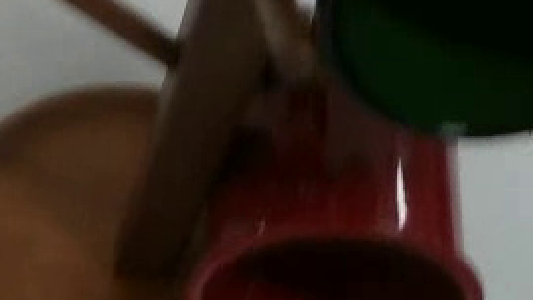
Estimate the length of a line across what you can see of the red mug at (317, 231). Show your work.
True size ≈ 8.1 cm
Edges: (206, 231), (458, 231)
Apparent size = 458 - 206 = 252 px
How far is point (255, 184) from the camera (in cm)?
37.9
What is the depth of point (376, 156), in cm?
37.4
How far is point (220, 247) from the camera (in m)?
0.37
